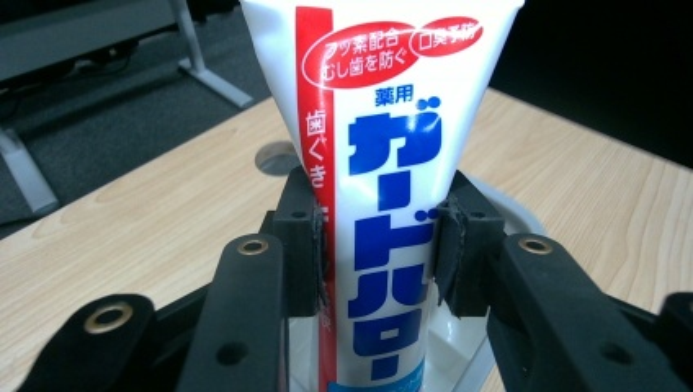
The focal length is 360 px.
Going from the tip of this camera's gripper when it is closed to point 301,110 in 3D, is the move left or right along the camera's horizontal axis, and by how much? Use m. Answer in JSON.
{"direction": "left", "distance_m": 0.020}

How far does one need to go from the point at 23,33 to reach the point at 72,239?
1.318 meters

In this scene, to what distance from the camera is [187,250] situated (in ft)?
0.872

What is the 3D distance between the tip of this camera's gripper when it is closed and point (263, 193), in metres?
0.211

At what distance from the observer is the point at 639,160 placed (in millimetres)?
344

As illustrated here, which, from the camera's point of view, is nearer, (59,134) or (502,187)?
(502,187)

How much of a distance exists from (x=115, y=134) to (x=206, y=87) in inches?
16.47

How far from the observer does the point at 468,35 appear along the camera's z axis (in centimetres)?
7.5

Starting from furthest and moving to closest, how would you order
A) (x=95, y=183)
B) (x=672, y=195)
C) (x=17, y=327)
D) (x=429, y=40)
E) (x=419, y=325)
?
(x=95, y=183), (x=672, y=195), (x=17, y=327), (x=419, y=325), (x=429, y=40)

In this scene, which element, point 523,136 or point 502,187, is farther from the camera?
point 523,136

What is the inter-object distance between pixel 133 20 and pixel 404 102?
1631 mm

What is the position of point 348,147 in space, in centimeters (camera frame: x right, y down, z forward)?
(0.0, -1.1, 8.1)

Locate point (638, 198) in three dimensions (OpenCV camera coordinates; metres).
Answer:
(0.259, 0.002, 0.312)

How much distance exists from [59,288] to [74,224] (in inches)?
2.27

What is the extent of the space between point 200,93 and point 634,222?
1.560 m

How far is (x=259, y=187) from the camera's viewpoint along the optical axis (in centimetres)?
31.1

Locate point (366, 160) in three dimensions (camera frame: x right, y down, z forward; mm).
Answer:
(5, -8, 82)

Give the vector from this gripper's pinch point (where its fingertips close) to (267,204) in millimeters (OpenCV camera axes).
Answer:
(-77, 5, 186)

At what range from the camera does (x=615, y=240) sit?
0.918ft

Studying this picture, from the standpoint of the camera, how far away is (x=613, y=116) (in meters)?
0.578

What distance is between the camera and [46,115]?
1.389 meters

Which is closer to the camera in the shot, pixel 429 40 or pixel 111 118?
pixel 429 40

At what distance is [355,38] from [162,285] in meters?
0.236

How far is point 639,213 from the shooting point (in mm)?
300

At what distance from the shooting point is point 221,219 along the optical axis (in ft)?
0.939

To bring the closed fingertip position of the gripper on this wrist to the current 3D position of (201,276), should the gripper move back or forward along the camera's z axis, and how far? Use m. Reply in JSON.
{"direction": "forward", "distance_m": 0.140}

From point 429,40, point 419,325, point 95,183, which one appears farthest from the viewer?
point 95,183
